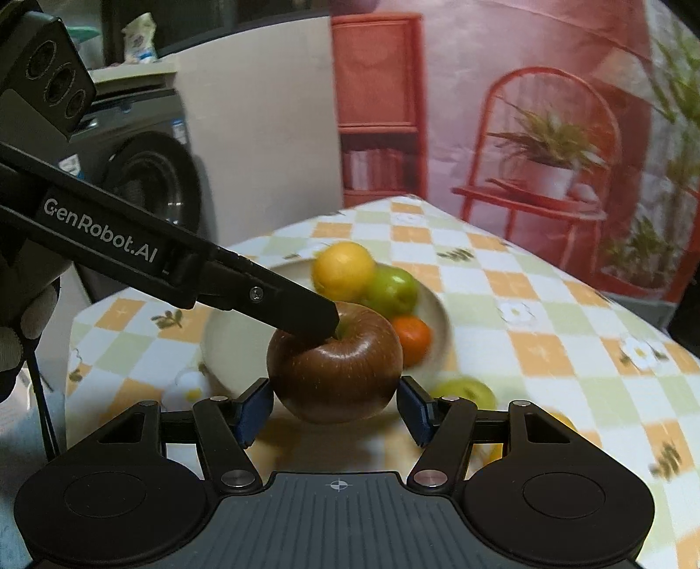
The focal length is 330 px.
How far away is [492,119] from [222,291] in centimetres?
77.1

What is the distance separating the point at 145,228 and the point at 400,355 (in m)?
0.11

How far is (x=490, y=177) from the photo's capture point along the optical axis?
2.251ft

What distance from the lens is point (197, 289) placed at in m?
0.08

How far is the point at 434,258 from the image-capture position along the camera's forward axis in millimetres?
381

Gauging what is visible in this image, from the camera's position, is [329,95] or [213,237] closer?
[329,95]

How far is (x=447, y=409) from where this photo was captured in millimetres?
95

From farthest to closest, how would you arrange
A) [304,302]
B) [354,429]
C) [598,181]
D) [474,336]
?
[598,181]
[474,336]
[354,429]
[304,302]

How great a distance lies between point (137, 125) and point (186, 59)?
14.23 inches

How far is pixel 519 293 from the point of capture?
0.32 metres

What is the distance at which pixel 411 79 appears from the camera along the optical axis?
58.5 centimetres

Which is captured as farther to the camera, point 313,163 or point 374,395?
point 313,163

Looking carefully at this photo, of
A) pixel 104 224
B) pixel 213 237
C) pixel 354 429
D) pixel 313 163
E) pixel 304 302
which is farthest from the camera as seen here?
pixel 213 237

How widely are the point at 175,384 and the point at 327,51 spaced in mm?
1042

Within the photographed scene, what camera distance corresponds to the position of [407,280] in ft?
0.86

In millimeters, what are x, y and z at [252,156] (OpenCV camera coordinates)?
(-302, -546, 1077)

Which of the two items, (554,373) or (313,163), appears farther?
(313,163)

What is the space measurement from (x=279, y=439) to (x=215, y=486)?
6.07 inches

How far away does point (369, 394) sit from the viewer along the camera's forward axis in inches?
4.93

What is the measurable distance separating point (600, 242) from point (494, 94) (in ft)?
1.66

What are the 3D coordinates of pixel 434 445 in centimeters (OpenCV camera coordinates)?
(2.3, 3.3, 7.0)

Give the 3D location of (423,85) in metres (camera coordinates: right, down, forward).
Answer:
(0.197, -0.491, 0.588)

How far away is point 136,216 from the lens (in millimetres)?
65
